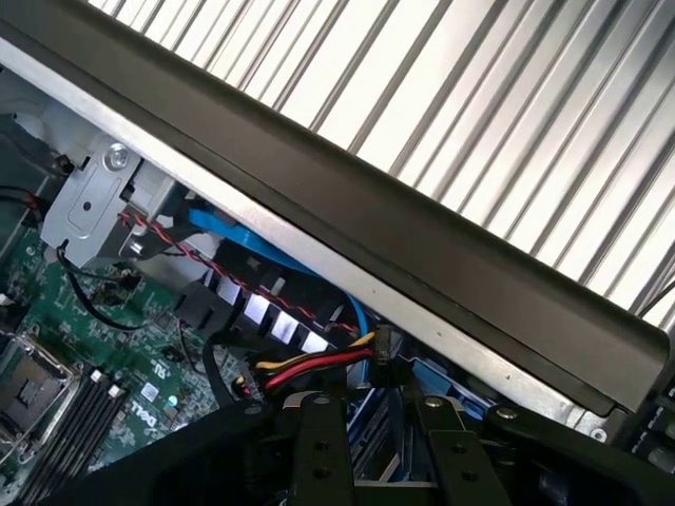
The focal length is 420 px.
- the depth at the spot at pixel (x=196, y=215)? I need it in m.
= 0.199
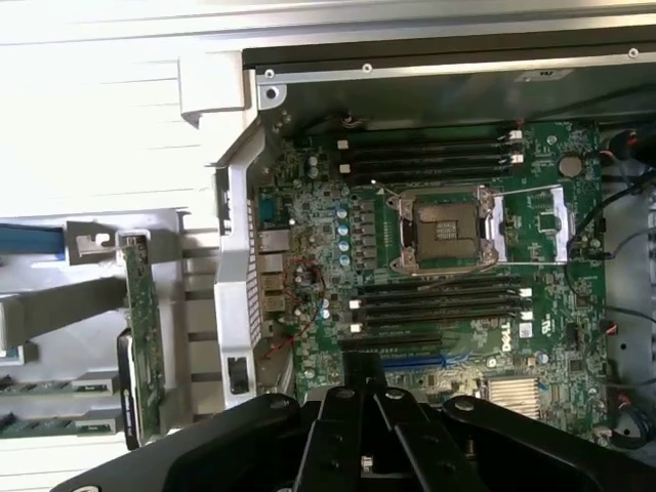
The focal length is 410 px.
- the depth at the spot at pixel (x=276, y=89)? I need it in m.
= 0.209
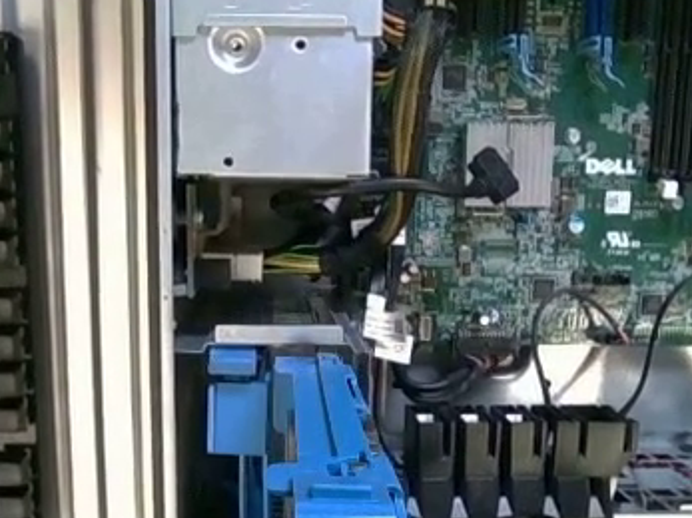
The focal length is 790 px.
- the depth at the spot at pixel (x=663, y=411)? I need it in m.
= 0.449
